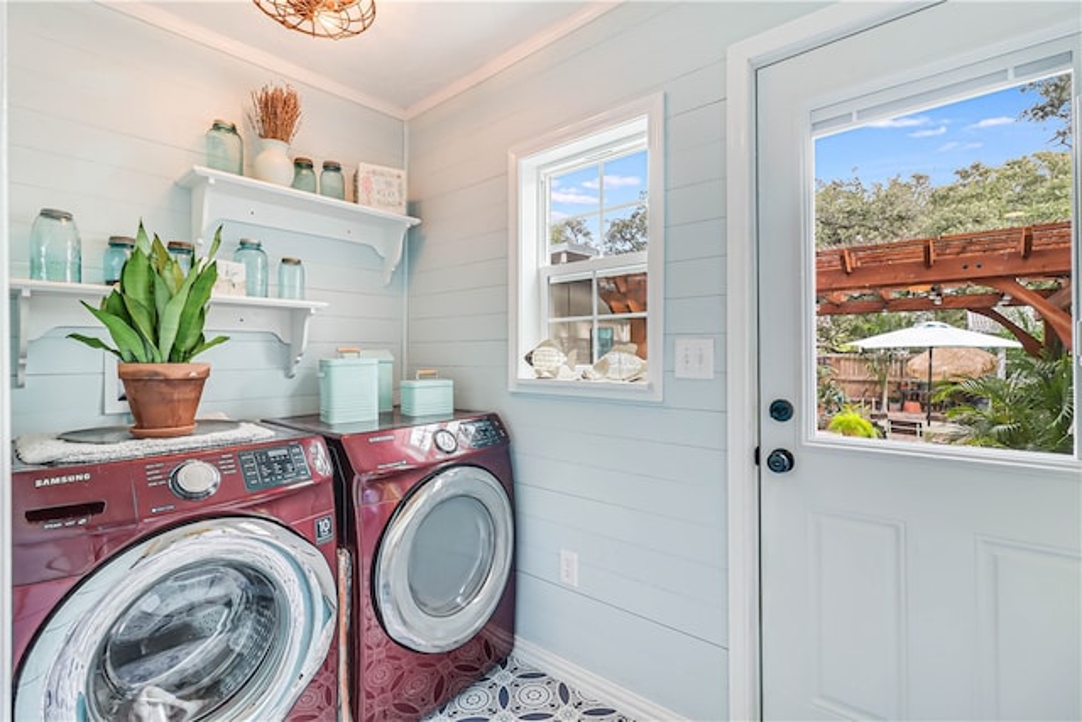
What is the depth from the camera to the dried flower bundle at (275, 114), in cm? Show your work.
Edges: (284, 84), (284, 143)
Real span across the view ~ 22.0 cm
Span in the image = 143 - 84 = 59 px
Focal length ~ 530 px
Distance = focal length * real span / span in the image = 530 * 22.0 / 59 = 197.6 cm
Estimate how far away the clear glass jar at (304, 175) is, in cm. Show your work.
Edges: (304, 157), (304, 191)
Real span across the view ~ 13.7 cm
Span in the image = 191 - 157 = 34 px
Distance = focal length * real span / span in the image = 530 * 13.7 / 34 = 213.6 cm
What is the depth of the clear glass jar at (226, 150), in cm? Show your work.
Edges: (223, 120), (223, 171)
Real span across the view ~ 18.8 cm
Span in the image = 171 - 120 = 51 px
Distance = focal length * real span / span in the image = 530 * 18.8 / 51 = 195.4 cm
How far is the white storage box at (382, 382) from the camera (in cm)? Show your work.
Edges: (369, 349), (391, 412)
Real span across the view ~ 28.1 cm
Span in the image = sqrt((391 - 369)**2 + (412 - 349)**2) = 67 px
Distance = focal length * real span / span in the image = 530 * 28.1 / 67 = 222.3 cm
